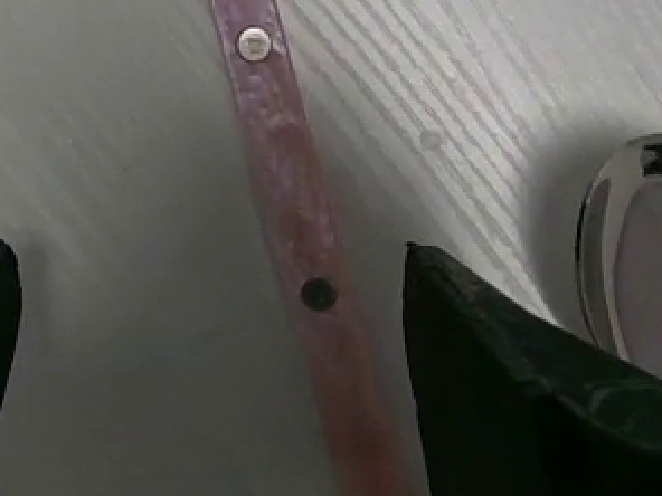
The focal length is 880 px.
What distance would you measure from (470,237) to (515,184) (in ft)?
0.04

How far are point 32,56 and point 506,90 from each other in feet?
0.29

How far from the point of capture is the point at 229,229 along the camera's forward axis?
16.4 centimetres

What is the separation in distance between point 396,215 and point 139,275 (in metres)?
0.05

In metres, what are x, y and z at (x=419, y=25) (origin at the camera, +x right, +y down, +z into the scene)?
(0.016, -0.041, 0.159)

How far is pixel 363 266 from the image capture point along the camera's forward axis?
16.5 centimetres

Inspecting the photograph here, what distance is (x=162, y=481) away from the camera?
170mm

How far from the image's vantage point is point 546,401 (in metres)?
0.09

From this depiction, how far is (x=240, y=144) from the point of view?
16.1cm

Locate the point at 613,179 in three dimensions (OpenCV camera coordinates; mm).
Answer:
(45, -11, 146)

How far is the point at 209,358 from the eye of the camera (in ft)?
0.55

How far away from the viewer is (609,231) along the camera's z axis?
14.4 centimetres

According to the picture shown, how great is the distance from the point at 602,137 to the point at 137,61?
0.09 m

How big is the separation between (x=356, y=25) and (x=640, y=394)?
0.09 metres

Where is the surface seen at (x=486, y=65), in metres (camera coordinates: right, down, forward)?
(0.028, -0.033, 0.161)

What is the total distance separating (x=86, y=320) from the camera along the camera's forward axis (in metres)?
0.17

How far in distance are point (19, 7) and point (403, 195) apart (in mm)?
80

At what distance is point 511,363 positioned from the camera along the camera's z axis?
0.10 metres
